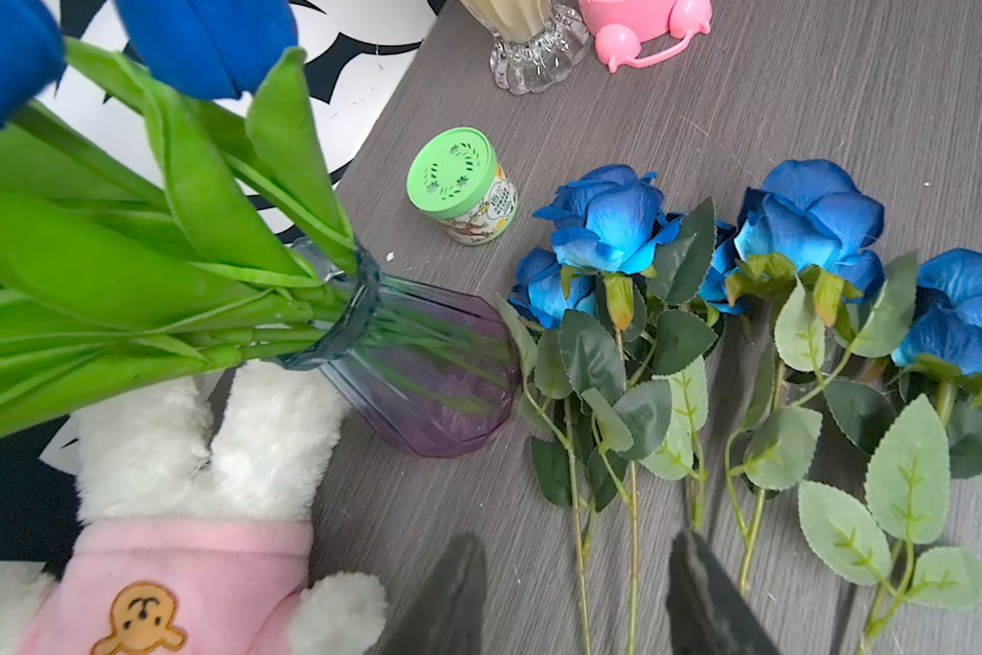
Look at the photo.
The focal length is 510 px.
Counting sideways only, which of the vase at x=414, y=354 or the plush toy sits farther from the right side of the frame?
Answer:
the plush toy
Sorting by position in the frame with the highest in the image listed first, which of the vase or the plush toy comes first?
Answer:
the vase
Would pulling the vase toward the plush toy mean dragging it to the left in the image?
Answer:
yes
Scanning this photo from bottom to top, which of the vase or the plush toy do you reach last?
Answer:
the vase
